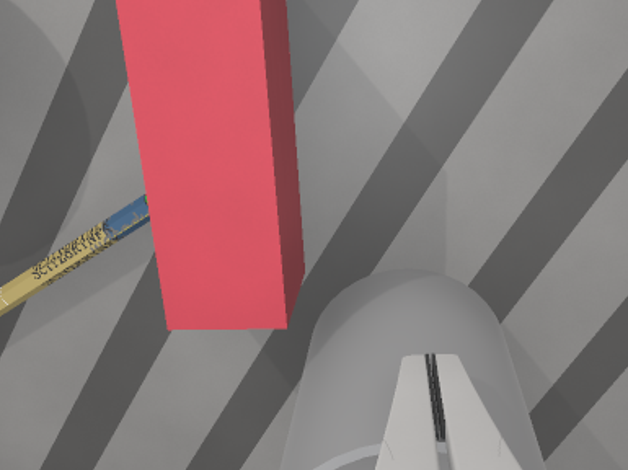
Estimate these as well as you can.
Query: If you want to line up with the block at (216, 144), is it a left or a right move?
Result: Left.
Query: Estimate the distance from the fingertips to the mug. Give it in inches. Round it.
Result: 1 inch.
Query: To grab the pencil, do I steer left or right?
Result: Left.
